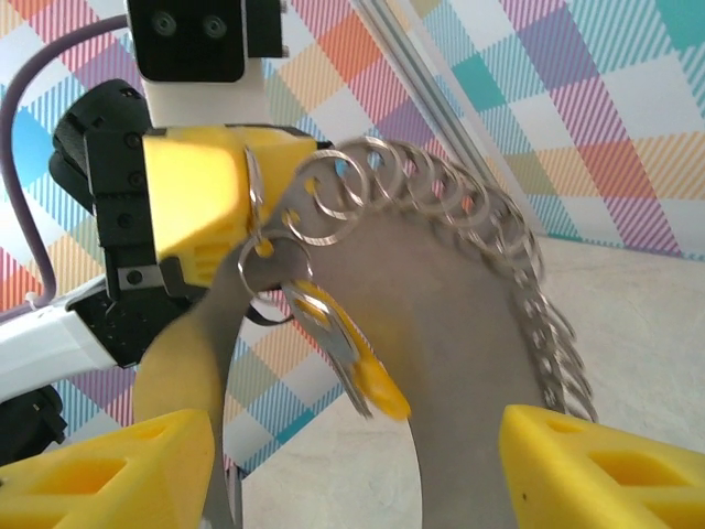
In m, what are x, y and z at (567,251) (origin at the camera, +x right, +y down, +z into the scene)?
(0.363, -0.023, 0.708)

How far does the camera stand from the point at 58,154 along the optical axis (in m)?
0.23

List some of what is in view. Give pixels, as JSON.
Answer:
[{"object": "keyring", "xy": [356, 355]}]

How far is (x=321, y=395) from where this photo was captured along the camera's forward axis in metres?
0.86

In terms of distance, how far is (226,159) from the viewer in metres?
0.10

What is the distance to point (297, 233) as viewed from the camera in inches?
4.07

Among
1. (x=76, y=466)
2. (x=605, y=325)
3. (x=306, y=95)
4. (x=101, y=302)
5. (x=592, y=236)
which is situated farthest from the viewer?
(x=306, y=95)

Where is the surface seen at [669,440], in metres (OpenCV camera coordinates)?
(0.291, 0.157, 0.387)

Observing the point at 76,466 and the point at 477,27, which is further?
the point at 477,27

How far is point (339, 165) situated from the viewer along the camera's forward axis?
10.1 centimetres

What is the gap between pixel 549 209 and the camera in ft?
2.49

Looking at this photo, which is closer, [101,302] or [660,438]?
[101,302]

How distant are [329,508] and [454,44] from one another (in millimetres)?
703

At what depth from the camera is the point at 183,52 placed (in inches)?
6.46

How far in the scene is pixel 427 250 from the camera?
10.6 cm

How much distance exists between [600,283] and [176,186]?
2.074ft

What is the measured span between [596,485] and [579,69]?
0.57 metres

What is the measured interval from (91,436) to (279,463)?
33.7 centimetres
